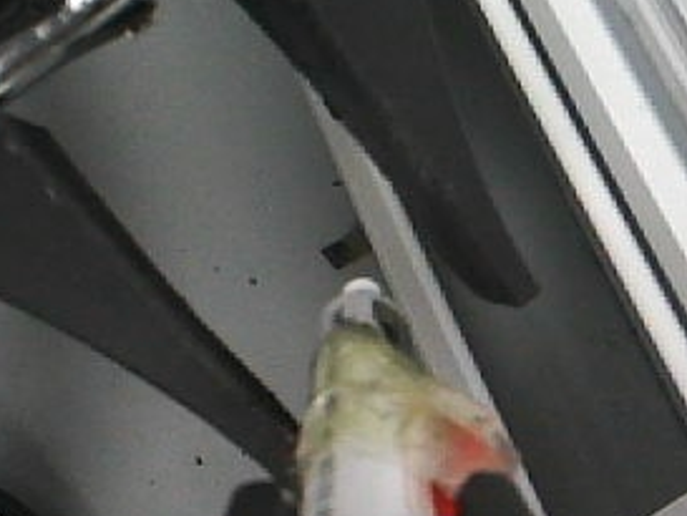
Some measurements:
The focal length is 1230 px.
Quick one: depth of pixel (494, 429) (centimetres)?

14.8 centimeters, roughly.

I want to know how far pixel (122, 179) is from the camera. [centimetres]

Its depth is about 124.4 centimeters.

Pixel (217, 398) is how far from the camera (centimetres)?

16.9 centimeters from the camera.

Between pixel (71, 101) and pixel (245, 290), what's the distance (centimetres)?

~27.7 centimeters

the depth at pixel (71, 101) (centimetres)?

Roughly 127.7 centimeters.

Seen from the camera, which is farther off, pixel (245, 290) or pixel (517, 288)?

That would be pixel (245, 290).

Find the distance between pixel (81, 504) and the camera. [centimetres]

Depth: 111.0 centimeters.

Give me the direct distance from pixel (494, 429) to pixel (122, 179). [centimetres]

My estimate is 112.7 centimeters.

